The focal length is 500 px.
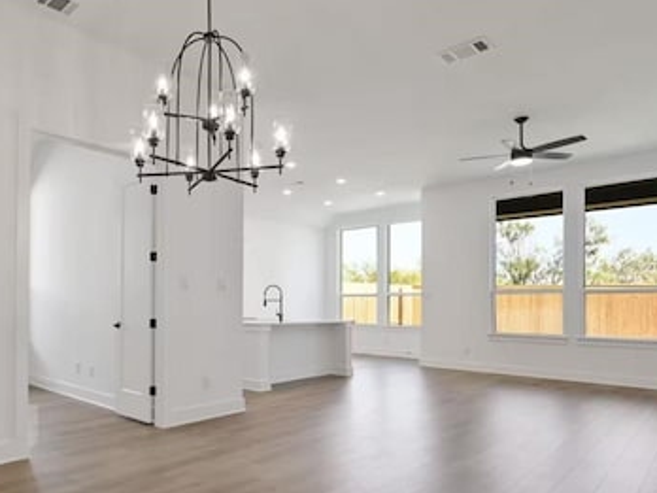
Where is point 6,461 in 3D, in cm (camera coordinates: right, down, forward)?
(-224, 150, 297)

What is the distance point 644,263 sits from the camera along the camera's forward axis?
7784mm

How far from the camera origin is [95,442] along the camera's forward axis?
3590 millimetres

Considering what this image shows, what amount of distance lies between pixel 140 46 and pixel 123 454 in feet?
10.8

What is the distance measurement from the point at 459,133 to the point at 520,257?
2.94m

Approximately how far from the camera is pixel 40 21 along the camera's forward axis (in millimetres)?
3550

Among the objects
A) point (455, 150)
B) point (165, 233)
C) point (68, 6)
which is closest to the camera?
point (68, 6)

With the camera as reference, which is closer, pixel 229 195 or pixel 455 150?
pixel 229 195

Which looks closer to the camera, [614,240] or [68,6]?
[68,6]

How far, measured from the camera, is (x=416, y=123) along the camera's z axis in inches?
249

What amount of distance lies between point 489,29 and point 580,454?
327 cm

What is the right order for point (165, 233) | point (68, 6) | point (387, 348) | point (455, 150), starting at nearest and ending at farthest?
point (68, 6) < point (165, 233) < point (455, 150) < point (387, 348)

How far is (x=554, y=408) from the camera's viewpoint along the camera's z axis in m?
5.79

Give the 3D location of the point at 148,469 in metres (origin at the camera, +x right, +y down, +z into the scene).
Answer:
(-1.23, 1.52, 3.08)

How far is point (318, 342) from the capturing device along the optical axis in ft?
25.3

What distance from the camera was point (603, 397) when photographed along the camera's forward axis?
21.8ft

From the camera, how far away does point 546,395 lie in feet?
21.8

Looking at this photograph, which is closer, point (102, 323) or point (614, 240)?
point (102, 323)

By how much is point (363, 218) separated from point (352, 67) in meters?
7.12

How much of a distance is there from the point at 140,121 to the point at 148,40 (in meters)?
0.63

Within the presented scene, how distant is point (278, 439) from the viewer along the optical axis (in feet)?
13.1

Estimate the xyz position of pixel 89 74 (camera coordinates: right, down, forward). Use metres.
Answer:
(-1.93, -1.36, 3.84)

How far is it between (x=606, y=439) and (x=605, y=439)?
0.05 feet
